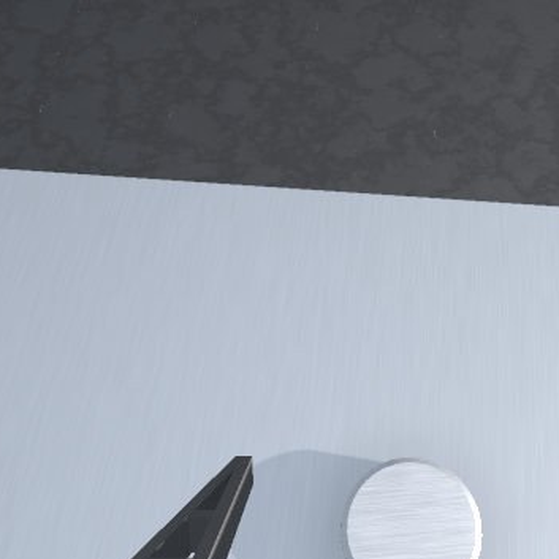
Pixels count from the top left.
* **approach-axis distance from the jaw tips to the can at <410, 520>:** 0.25m
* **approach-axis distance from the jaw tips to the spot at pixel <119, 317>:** 0.36m
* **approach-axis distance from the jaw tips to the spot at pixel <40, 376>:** 0.33m
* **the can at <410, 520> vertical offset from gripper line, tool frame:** down: 0.14m
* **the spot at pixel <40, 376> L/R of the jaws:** left
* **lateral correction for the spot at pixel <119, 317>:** left
